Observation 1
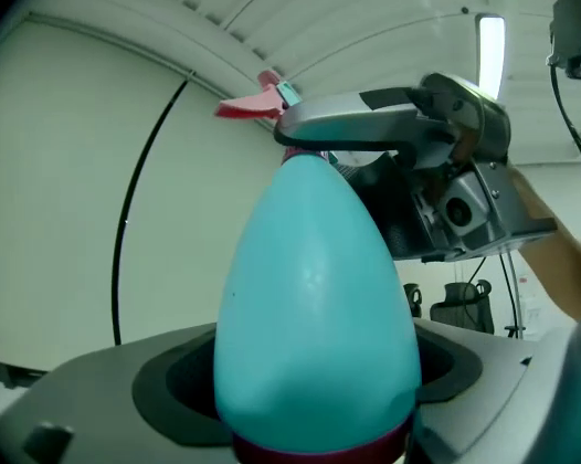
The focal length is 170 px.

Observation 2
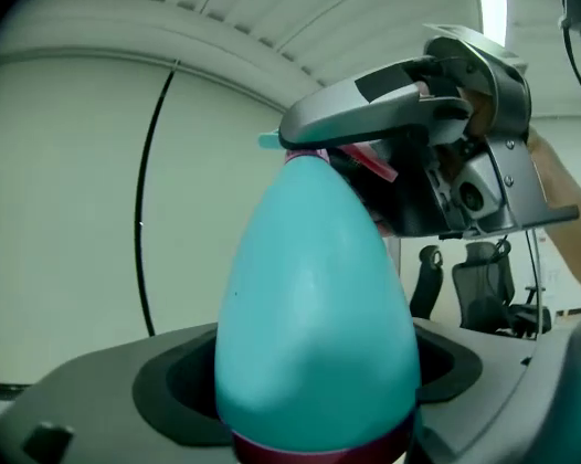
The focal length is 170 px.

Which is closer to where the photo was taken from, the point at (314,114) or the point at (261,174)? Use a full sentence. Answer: Of the two, the point at (314,114) and the point at (261,174), the one nearest the camera is the point at (314,114).
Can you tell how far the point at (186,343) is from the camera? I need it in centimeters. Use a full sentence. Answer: The estimated depth of the point at (186,343) from the camera is 7.1 cm.
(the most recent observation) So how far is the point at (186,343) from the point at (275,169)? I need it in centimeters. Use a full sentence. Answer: As the crow flies, the point at (186,343) to the point at (275,169) is 152.7 cm.
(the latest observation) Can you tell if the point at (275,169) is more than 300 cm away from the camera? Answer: No.
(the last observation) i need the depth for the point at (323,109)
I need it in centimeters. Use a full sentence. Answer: The range from the camera to the point at (323,109) is 7.3 cm.
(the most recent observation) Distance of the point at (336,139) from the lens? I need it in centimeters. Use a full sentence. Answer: From where the picture was taken, the point at (336,139) is about 8.3 cm away.
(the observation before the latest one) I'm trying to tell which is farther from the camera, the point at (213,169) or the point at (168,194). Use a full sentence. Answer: Of the point at (213,169) and the point at (168,194), the camera is farther from the point at (213,169).
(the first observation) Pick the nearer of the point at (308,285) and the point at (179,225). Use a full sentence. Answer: The point at (308,285) and the point at (179,225) differ in depth, and the closer of them is the point at (308,285).
